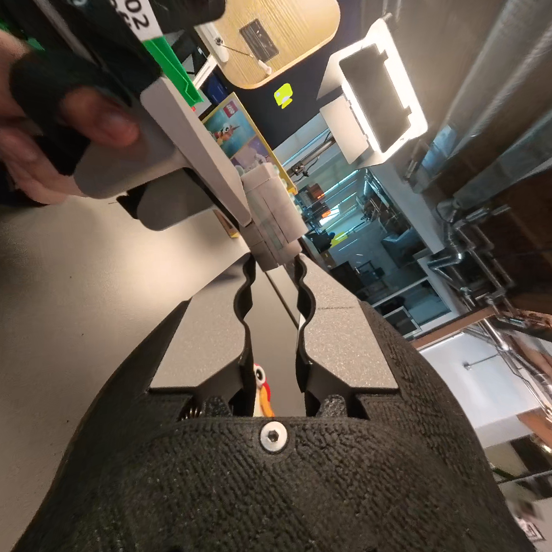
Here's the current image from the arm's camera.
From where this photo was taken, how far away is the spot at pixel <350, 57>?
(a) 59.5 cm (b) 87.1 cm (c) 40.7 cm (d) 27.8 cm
c
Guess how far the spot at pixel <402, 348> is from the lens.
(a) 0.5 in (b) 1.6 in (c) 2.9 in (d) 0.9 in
c
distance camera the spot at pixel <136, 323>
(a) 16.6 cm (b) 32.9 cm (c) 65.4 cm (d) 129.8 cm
a
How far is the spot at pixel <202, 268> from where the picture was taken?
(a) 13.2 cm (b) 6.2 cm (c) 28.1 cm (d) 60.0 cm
c
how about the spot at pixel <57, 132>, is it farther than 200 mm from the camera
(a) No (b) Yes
a
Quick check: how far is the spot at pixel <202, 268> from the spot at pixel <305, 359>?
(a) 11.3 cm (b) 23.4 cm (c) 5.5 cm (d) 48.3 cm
b
